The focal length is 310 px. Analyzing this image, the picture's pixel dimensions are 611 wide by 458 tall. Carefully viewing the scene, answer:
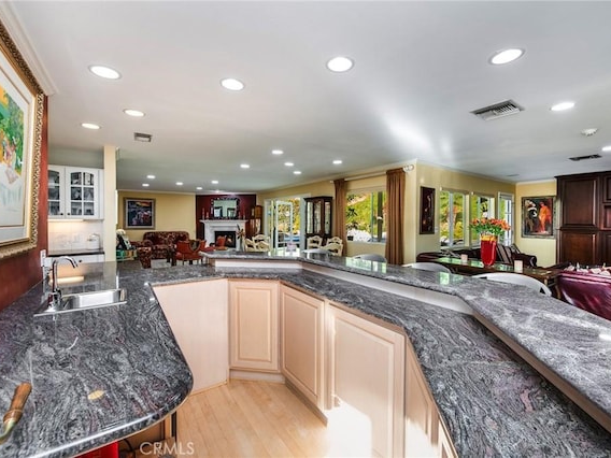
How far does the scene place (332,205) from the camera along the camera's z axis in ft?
24.4

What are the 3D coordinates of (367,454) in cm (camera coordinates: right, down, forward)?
(34, 125, 169)

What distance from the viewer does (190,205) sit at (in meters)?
11.4

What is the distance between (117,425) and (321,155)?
4.68 m

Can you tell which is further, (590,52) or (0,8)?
(590,52)

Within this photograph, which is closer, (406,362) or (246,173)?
(406,362)

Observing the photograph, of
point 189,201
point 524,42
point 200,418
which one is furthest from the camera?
point 189,201

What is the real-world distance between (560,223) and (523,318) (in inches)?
310

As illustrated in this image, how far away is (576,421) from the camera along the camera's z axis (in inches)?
29.5

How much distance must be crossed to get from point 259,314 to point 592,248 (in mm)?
7844

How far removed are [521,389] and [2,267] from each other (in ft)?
7.84

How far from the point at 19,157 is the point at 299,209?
7.50 meters

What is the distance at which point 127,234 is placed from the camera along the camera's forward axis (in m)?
10.5

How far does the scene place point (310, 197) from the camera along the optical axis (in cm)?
822

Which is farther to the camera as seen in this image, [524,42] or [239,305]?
[239,305]

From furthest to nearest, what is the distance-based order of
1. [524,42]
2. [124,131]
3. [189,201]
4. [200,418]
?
[189,201], [124,131], [200,418], [524,42]

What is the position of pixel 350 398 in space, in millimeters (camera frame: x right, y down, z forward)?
(272, 1022, 1850)

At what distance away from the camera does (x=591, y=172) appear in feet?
21.6

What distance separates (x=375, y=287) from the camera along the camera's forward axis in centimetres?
220

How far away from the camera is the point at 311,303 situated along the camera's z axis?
221 cm

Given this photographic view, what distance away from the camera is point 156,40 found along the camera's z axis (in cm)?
186

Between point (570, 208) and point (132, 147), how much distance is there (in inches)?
354

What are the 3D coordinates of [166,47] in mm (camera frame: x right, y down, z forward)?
(-865, -1129, 1939)
